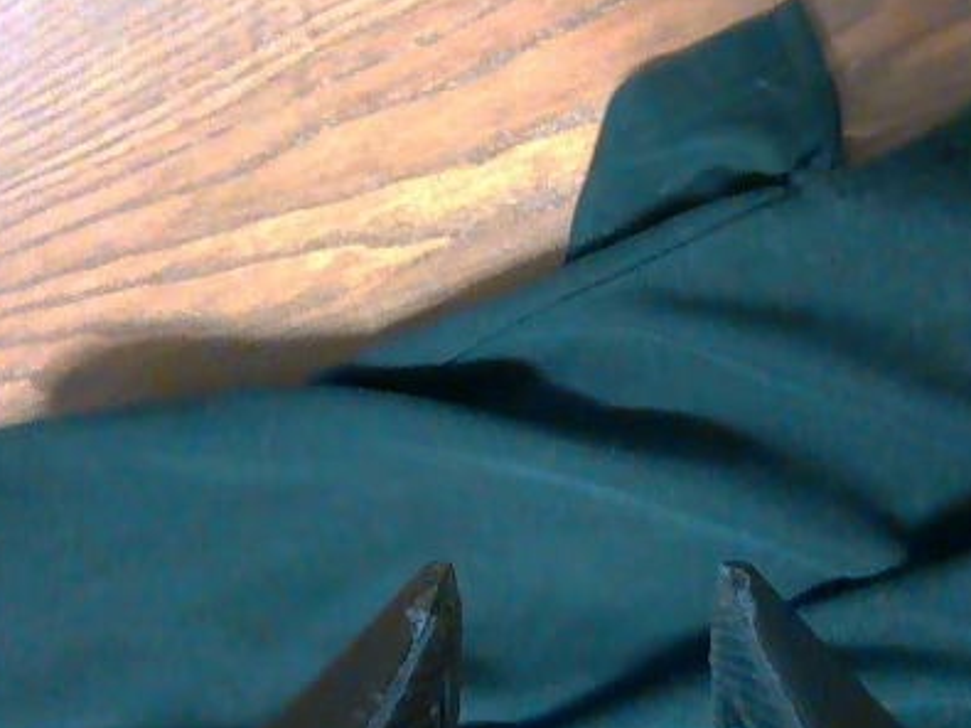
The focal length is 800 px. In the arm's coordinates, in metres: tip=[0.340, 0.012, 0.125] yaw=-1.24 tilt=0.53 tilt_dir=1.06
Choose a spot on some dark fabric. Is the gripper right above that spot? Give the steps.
Dark fabric: pixel (837, 377)
Where the gripper would land: (763, 445)
Offset right in the picture ≈ 0.019 m
Offset up in the picture ≈ 0.020 m
Picture right, in the arm's axes = (cos(yaw), sin(yaw)) = (cos(-1.24), sin(-1.24)) = (0.325, -0.946)
Picture up, in the arm's axes = (-sin(yaw), cos(yaw)) = (0.946, 0.325)
Move = offset right * picture right + offset up * picture up = 0.019 * (0.325, -0.946) + 0.020 * (0.946, 0.325) = (0.025, -0.011) m
Goal = tip + move = (0.340, 0.012) + (0.025, -0.011) = (0.365, 0.001) m
Distance to move = sqrt(0.025^2 + (-0.011)^2) = 0.027 m
Lined up (within 0.02 m)? 0.027 >= 0.02, so no
